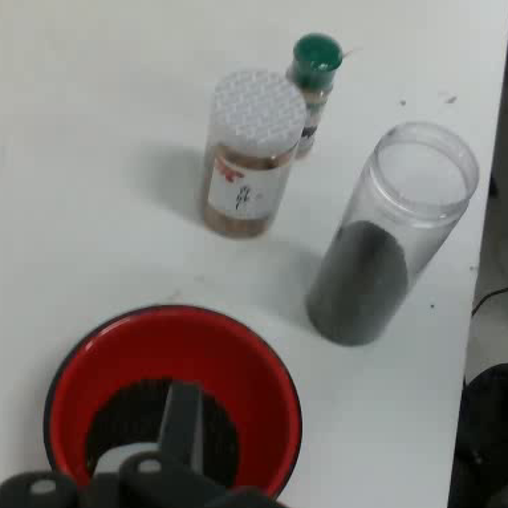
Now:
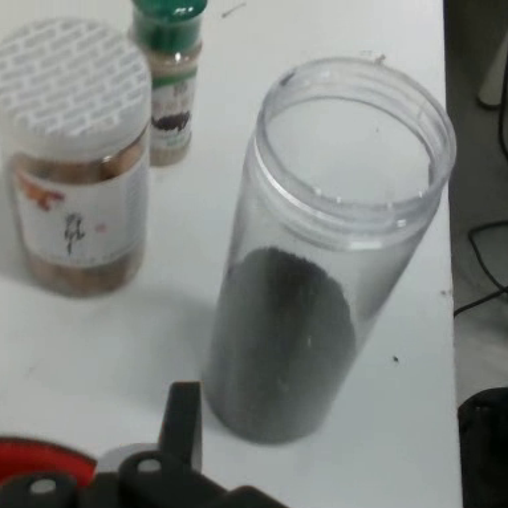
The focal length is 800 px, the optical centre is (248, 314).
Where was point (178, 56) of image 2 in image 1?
[321, 94]
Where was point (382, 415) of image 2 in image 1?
[417, 340]
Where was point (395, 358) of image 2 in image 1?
[432, 305]
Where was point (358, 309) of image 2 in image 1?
[411, 267]
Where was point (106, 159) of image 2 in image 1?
[273, 157]
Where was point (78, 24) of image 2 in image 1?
[265, 74]
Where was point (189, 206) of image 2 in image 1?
[306, 188]
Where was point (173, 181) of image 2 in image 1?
[299, 169]
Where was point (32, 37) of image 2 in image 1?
[239, 80]
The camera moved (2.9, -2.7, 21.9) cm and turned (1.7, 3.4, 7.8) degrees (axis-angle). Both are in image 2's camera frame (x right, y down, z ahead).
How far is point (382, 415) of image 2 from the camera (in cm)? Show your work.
Same point in image 1: (417, 340)
Lens distortion: small
Without the rotation = (417, 340) rotated by (-1.7, -3.4, -7.8) degrees = (372, 344)
Parallax in y = 344 − 415 = -71 px
Pixels from centre = 344 − 314 = 30 px
Depth = (focal length × move down − pixels from centre × move ahead) ÷ parallax = (800 × (-2.7) − 30 × 21.9) ÷ (-71) = (-2160 − 657) ÷ (-71) = -2817 ÷ (-71) = 39.7 cm
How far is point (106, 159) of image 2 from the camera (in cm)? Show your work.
Same point in image 1: (273, 157)
Lens distortion: small
Without the rotation = (273, 157) rotated by (-1.7, -3.4, -7.8) degrees = (206, 183)
Parallax in x = 206 − 106 = 100 px
Pixels from centre = 206 − 248 = -42 px
Depth = (focal length × move right − pixels from centre × move ahead) ÷ parallax = (800 × 2.9 − (-42) × 21.9) ÷ 100 = (2320 − (-919.8)) ÷ 100 = 3239.8 ÷ 100 = 32.4 cm
